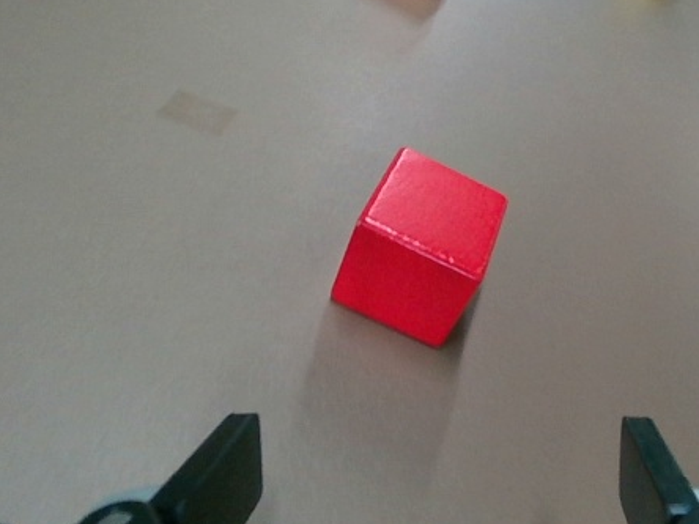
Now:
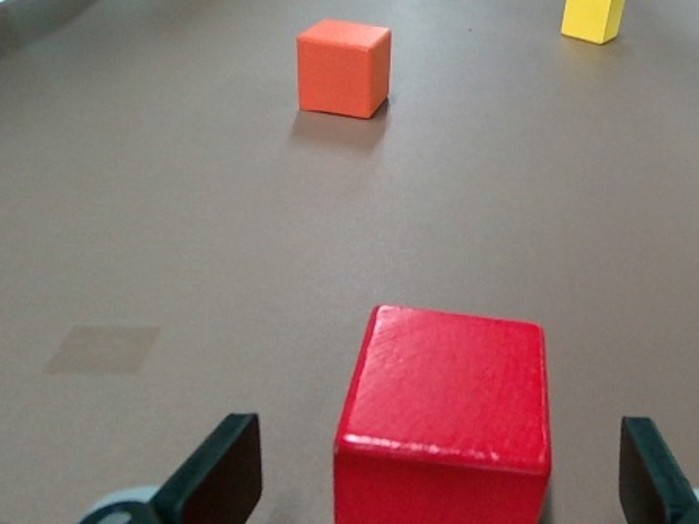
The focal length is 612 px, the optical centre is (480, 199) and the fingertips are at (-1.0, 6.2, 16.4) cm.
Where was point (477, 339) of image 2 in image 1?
[463, 191]
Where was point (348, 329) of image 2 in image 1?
[371, 159]
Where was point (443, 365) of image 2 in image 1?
[436, 199]
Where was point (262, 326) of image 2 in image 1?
[310, 136]
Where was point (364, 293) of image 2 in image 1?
[389, 137]
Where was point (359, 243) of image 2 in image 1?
[394, 97]
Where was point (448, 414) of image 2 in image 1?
[431, 228]
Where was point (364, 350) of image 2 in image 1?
[388, 172]
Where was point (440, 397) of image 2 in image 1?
[428, 216]
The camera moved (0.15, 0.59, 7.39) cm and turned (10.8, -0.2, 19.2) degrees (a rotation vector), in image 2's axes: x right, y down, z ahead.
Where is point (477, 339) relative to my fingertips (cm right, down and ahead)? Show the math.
Same point in image 1: (463, 191)
Lens distortion: small
Corrected for the turn = (463, 191) rotated by (-10.8, 0.2, -19.2) degrees = (483, 311)
Shift in y = 311 − 339 = -28 px
Pixels from centre = 311 − 199 = 112 px
Depth = (focal length × move down − pixels from centre × move ahead) ÷ shift = (612 × 0.59 − 112 × 7.39) ÷ (-28) = (361.08 − 827.68) ÷ (-28) = -466.6 ÷ (-28) = 16.7 cm
Right of the camera = (x − centre x) × depth ÷ focal length = (477 − 480) × 16.7 ÷ 612 = -0.1 cm
Down from the camera = (y − centre y) × depth ÷ focal length = (339 − 199) × 16.7 ÷ 612 = 3.8 cm
Offset = (right, down, depth) − fingertips = (-0.1, 3.8, 16.7) − (-1.0, 6.2, 16.4) = (0.9, -2.4, 0.3) cm
Would closing now pinch that exact spot? no
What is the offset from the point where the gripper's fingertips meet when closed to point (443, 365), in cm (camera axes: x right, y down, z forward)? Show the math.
Same point in image 1: (436, 199)
Lens distortion: small
Corrected for the turn = (436, 199) rotated by (-10.8, 0.2, -19.2) degrees = (459, 328)
Shift in y = 328 − 365 = -37 px
Pixels from centre = 328 − 199 = 129 px
Depth = (focal length × move down − pixels from centre × move ahead) ÷ shift = (612 × 0.59 − 129 × 7.39) ÷ (-37) = (361.08 − 953.31) ÷ (-37) = -592.23 ÷ (-37) = 16.0 cm
Right of the camera = (x − centre x) × depth ÷ focal length = (443 − 480) × 16.0 ÷ 612 = -1.0 cm
Down from the camera = (y − centre y) × depth ÷ focal length = (365 − 199) × 16.0 ÷ 612 = 4.3 cm
Offset = (right, down, depth) − fingertips = (-1.0, 4.3, 16.0) − (-1.0, 6.2, 16.4) = (0.0, -1.9, -0.4) cm
Would closing now pinch that exact spot? no
